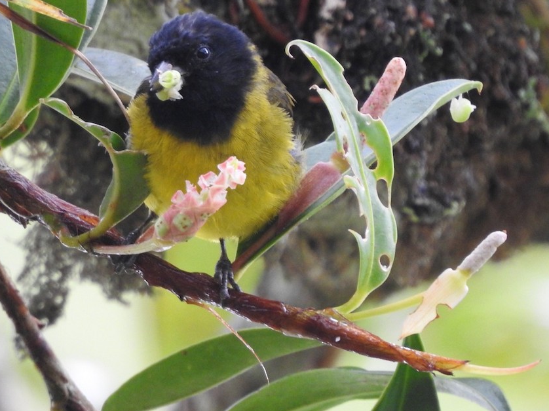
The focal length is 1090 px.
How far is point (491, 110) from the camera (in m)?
0.448
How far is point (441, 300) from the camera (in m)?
0.232
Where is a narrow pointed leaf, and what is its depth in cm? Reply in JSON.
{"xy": [196, 371], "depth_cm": 28.5}
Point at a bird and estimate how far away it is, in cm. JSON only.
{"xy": [215, 126], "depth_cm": 31.5}
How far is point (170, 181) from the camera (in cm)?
29.6
